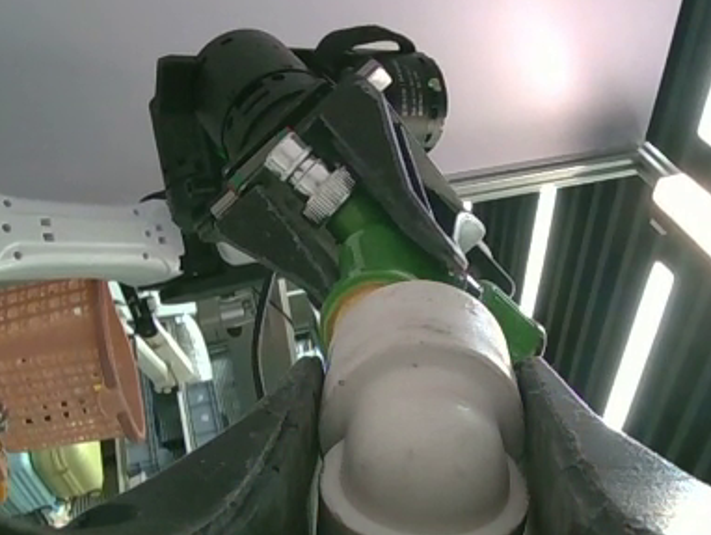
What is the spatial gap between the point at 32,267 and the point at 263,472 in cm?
45.3

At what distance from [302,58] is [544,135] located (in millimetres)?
647

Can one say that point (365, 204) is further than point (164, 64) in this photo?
No

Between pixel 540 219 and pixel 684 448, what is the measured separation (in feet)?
4.650

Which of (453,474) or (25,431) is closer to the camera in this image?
(453,474)

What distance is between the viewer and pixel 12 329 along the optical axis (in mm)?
889

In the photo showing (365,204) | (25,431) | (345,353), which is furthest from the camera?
(25,431)

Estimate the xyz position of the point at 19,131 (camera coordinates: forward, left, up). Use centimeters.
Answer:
(76.6, 33.5, 13.6)

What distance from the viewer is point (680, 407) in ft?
10.456

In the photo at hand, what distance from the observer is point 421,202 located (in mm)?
237

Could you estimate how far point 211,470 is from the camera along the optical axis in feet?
0.297

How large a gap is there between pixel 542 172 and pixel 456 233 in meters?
0.736

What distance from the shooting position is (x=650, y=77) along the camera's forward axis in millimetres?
939

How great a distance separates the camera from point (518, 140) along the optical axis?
95.3 cm

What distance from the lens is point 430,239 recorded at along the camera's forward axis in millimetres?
209

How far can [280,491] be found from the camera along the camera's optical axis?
0.097 m

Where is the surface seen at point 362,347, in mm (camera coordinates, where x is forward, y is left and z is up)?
(130, -1, -14)

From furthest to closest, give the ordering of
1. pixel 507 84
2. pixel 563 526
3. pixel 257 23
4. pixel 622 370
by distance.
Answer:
pixel 622 370 → pixel 507 84 → pixel 257 23 → pixel 563 526

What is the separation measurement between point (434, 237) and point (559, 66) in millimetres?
762

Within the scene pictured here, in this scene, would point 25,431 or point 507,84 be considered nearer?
point 507,84

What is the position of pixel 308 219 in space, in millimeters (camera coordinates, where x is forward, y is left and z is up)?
(246, 15, 16)

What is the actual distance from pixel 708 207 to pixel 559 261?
10.312ft

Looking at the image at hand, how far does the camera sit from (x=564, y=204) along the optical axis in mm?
3756
